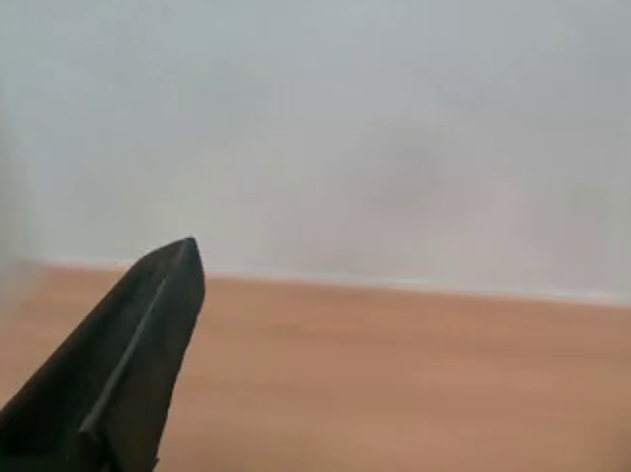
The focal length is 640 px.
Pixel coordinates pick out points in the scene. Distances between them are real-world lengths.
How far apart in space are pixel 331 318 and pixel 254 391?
161mm

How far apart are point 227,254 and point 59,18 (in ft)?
1.20

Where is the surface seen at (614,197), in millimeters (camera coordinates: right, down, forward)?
(398, -52, 804)

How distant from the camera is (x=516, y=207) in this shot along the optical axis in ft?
2.74

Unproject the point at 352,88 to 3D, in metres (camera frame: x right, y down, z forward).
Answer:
(0.050, -0.181, 0.801)

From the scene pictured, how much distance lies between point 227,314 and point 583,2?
1.884 ft

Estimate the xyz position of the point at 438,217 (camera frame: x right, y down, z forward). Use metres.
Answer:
(0.173, -0.025, 0.867)

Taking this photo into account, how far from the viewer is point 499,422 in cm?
65.7

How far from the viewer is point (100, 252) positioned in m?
1.00

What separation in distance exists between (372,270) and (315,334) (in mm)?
168

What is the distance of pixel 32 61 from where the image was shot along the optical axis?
87.3 centimetres

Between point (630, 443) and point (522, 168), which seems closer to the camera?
point (630, 443)

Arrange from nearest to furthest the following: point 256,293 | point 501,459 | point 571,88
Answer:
point 501,459 → point 571,88 → point 256,293

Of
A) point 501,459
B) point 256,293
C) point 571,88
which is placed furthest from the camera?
point 256,293

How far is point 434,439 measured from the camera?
2.097 ft

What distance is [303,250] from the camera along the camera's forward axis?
36.90 inches

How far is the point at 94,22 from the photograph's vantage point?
829 millimetres

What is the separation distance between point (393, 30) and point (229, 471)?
1.714ft

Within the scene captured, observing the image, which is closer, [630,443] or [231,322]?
[630,443]

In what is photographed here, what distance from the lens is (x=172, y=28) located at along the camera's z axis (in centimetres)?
81.1

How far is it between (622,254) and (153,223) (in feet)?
2.21

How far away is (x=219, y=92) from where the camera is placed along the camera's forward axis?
2.757 ft
